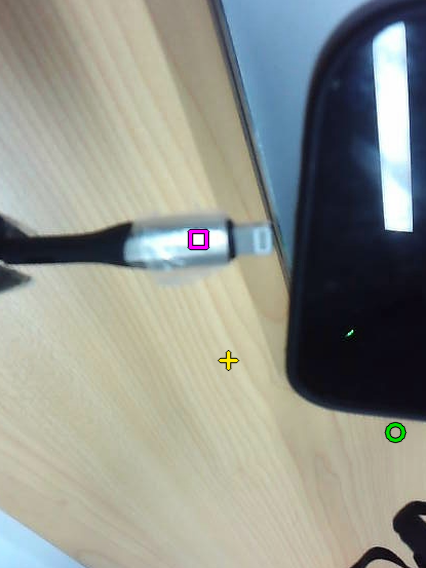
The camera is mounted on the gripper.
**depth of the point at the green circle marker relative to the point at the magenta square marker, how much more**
28.6 cm

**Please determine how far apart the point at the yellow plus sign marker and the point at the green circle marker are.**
18.8 cm

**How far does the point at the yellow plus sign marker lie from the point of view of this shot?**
25.4 cm

